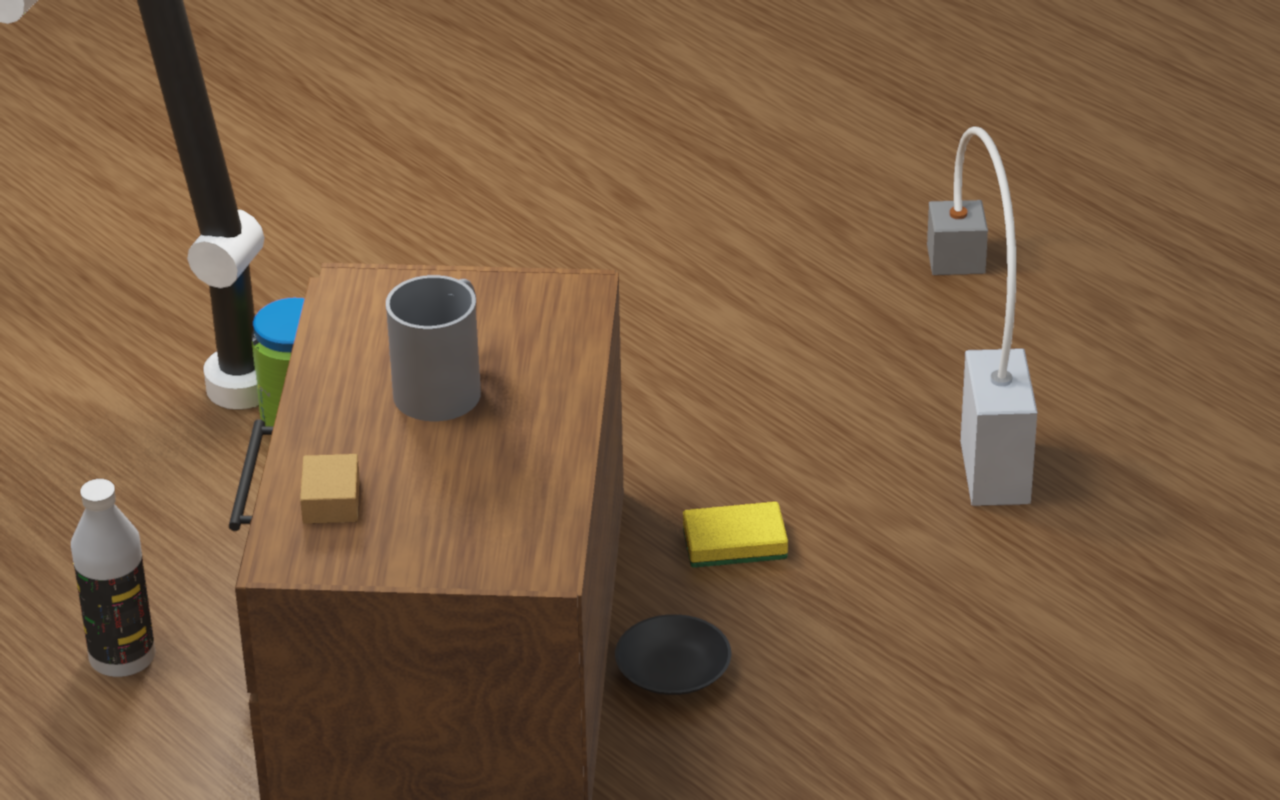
the mug at 434,347 camera range = 2.92 metres
the box at 330,488 camera distance = 2.86 metres
farther from lens, point 1130,6 or point 729,532 = point 1130,6
distance from the mug at 434,347 to the bowl at 673,654 = 0.41 metres
point 294,790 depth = 2.94 metres
depth offset point 352,26 relative to the bottle at 111,585 = 0.98 metres
